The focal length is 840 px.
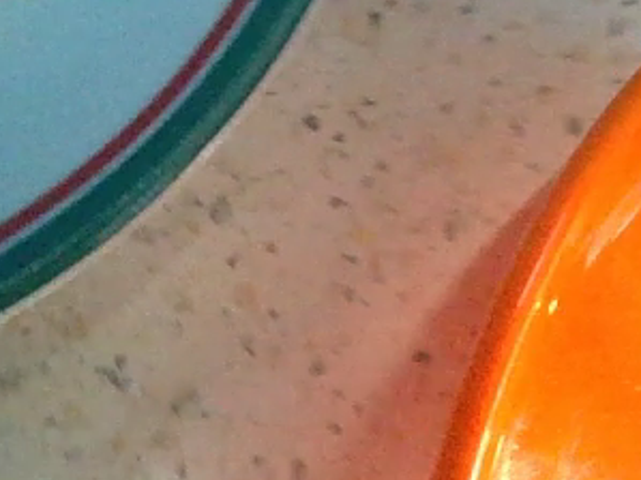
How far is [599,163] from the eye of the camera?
8.0cm

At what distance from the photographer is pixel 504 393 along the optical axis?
7.5cm

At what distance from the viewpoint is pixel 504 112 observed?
0.13 meters

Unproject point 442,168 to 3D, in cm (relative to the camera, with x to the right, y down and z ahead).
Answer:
(1.9, -1.1, 12.8)

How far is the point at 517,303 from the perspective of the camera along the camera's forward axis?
2.97 inches

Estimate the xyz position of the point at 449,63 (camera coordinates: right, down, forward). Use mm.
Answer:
(20, -26, 127)

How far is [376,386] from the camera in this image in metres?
0.13

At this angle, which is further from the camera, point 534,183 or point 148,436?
point 534,183

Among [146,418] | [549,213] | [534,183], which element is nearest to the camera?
[549,213]

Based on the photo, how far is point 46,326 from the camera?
0.353 feet

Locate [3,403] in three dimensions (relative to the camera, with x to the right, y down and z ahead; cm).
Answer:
(-3.9, 2.0, 10.6)

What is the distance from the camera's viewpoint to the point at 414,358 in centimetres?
13.0

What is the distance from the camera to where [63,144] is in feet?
0.30

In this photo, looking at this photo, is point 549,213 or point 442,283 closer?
point 549,213

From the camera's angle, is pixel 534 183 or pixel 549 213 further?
pixel 534 183

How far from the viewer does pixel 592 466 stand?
126 mm

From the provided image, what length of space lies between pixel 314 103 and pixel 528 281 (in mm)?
52

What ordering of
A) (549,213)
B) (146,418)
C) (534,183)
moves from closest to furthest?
1. (549,213)
2. (146,418)
3. (534,183)

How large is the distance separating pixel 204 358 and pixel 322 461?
2.5cm

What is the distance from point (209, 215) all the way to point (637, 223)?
63 mm

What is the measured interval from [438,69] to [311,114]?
2.2 centimetres

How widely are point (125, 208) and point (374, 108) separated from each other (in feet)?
0.15
